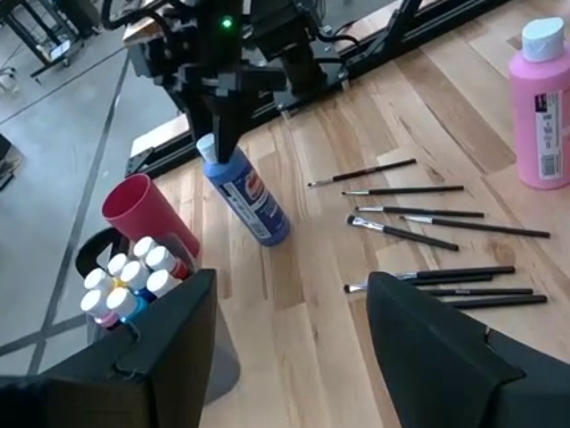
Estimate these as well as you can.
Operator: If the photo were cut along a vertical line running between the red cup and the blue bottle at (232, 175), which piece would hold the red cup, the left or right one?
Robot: left
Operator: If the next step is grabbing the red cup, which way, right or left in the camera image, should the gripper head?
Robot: left
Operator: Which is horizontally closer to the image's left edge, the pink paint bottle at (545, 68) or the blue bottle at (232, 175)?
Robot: the blue bottle
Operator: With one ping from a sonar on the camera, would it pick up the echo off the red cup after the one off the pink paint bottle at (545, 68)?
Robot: yes
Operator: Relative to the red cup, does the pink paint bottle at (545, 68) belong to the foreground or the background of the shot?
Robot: the foreground
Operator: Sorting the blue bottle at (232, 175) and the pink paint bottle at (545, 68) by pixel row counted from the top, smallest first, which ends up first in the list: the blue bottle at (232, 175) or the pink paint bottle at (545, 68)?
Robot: the pink paint bottle
